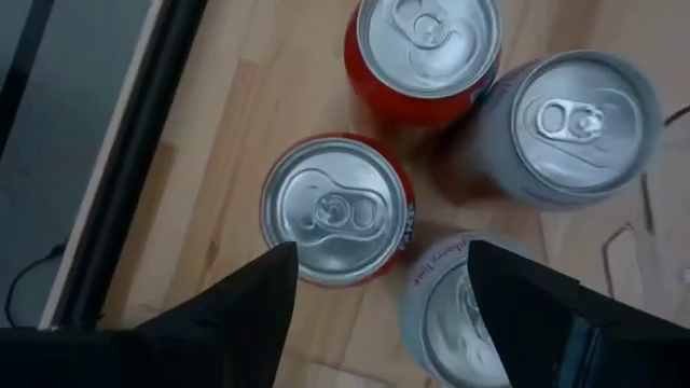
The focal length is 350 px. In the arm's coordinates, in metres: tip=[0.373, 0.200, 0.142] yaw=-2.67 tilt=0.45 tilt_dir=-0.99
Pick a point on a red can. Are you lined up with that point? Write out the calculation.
Red can: pixel (339, 208)
Where the gripper would land: (378, 254)
Gap right in the picture ≈ -0.014 m
Gap up in the picture ≈ 0.017 m
Picture right, in the arm's axes = (cos(yaw), sin(yaw)) = (cos(-2.67), sin(-2.67)) = (-0.891, -0.454)
Picture up, in the arm's axes = (-sin(yaw), cos(yaw)) = (0.454, -0.891)
Move = gap right * picture right + gap up * picture up = -0.014 * (-0.891, -0.454) + 0.017 * (0.454, -0.891) = (0.020, -0.009) m
Goal = tip + move = (0.373, 0.200) + (0.020, -0.009) = (0.393, 0.191) m
Distance to move = sqrt(0.020^2 + (-0.009)^2) = 0.022 m
Lined up (within 0.02 m)? 0.022 >= 0.02, so no
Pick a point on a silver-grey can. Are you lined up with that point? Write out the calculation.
Silver-grey can: pixel (465, 313)
Where the gripper would land: (378, 254)
Gap right in the picture ≈ 0.032 m
Gap up in the picture ≈ -0.022 m
Picture right, in the arm's axes = (cos(yaw), sin(yaw)) = (cos(-2.67), sin(-2.67)) = (-0.891, -0.454)
Picture up, in the arm's axes = (-sin(yaw), cos(yaw)) = (0.454, -0.891)
Move = gap right * picture right + gap up * picture up = 0.032 * (-0.891, -0.454) + (-0.022) * (0.454, -0.891) = (-0.039, 0.005) m
Goal = tip + move = (0.373, 0.200) + (-0.039, 0.005) = (0.334, 0.205) m
Distance to move = sqrt((-0.039)^2 + 0.005^2) = 0.039 m
Lined up (within 0.02 m)? 0.039 >= 0.02, so no
